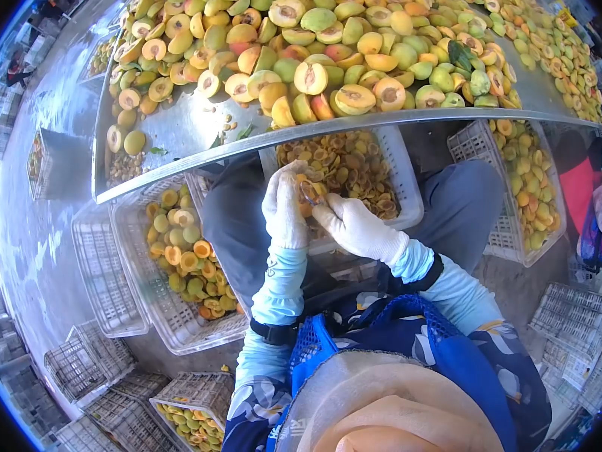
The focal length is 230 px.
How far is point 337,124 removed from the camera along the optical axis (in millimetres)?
348

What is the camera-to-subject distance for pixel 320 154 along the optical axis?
629mm

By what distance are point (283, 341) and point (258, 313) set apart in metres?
0.06

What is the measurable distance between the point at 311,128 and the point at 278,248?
19.5cm

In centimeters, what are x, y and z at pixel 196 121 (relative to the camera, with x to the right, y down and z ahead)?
(-22.0, -21.5, 41.1)

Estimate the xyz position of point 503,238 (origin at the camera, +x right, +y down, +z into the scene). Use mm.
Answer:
(681, 50, 557)

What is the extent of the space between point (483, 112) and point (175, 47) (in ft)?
2.10

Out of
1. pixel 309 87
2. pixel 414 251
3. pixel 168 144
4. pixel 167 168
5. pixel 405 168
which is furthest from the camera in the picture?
pixel 405 168

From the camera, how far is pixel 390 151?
1.826 feet

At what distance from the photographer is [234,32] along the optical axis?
302mm

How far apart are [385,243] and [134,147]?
551 mm

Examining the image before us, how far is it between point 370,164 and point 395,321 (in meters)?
0.46

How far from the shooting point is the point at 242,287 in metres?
0.42

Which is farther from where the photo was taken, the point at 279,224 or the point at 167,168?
the point at 167,168

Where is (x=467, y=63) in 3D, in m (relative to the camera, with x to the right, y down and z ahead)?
(0.341, -0.330, 0.292)

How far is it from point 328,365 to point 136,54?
0.68 m

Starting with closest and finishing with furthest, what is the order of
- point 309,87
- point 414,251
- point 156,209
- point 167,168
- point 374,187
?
point 414,251 → point 309,87 → point 167,168 → point 374,187 → point 156,209

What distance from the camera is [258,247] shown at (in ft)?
1.29

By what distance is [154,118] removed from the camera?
0.42 meters

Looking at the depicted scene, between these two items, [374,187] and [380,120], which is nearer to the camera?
[380,120]

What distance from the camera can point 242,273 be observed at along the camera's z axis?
0.41 m

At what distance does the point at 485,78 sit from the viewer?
0.27m

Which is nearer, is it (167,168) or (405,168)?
(167,168)
